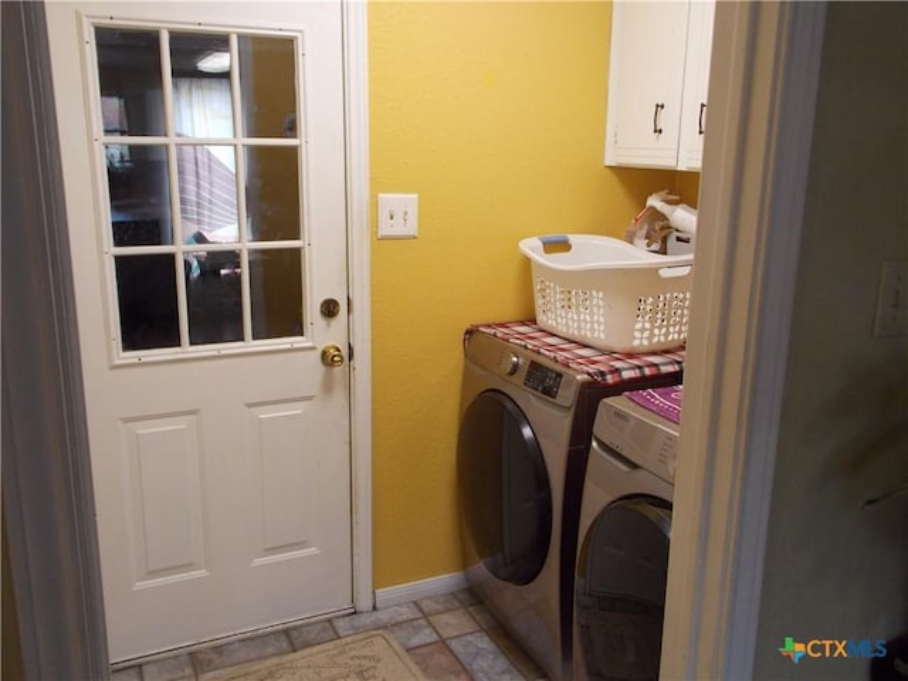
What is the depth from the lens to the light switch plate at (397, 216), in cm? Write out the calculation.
Edges: (397, 193), (397, 238)
Physical span across the line of sight ≈ 13.3 cm
Apparent span = 238 - 193 = 45 px
Focal length ≈ 770 px
Depth = focal length * physical span / apparent span = 770 * 13.3 / 45 = 227.6 cm
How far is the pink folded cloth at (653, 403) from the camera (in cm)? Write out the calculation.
Edges: (624, 396), (682, 389)
Physical span across the line of sight ≈ 13.1 cm
Apparent span = sqrt((682 - 624)^2 + (396 - 389)^2) = 58 px
Depth = focal length * physical span / apparent span = 770 * 13.1 / 58 = 173.9 cm
